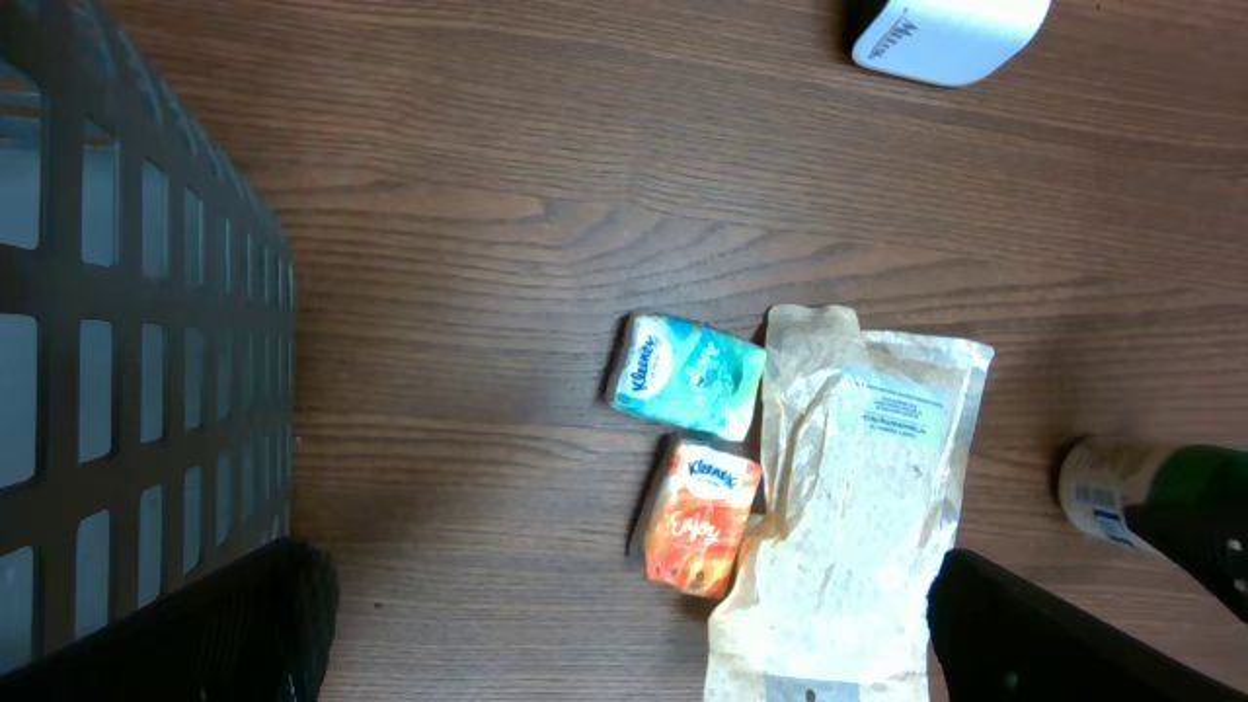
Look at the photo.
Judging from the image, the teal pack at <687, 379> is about 75 mm long.
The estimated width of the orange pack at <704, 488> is 54 mm.
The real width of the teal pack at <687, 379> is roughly 53 mm.
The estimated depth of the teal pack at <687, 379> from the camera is 328 mm.
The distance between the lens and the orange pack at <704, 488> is 333 mm.
